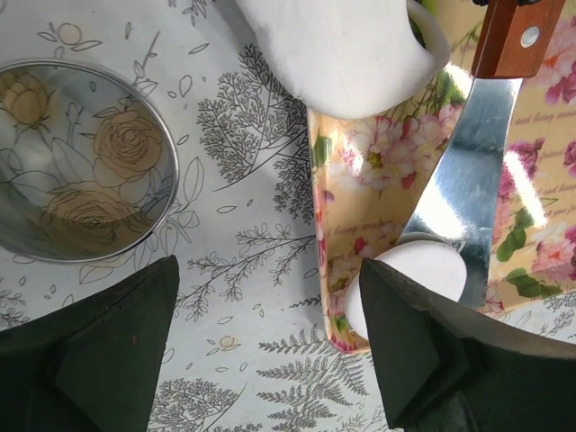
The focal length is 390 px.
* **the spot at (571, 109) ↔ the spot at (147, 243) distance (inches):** 9
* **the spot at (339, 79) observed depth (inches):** 6
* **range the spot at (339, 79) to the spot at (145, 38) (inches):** 3
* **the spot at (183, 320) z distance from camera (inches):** 8
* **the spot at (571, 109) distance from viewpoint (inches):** 8
